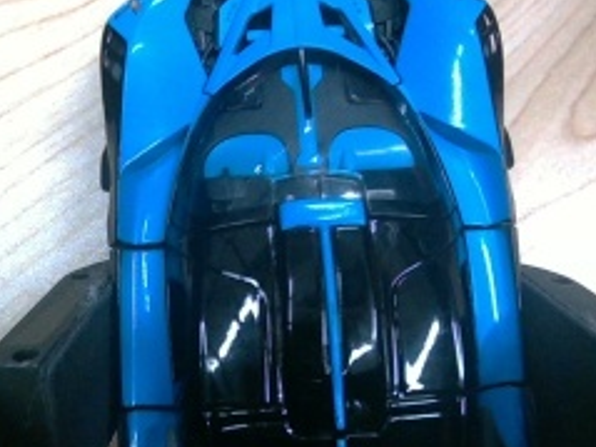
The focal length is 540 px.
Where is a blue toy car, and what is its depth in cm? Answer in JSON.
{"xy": [307, 156], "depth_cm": 7.5}
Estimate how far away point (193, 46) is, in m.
0.08
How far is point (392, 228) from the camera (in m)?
0.07
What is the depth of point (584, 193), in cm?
11.1
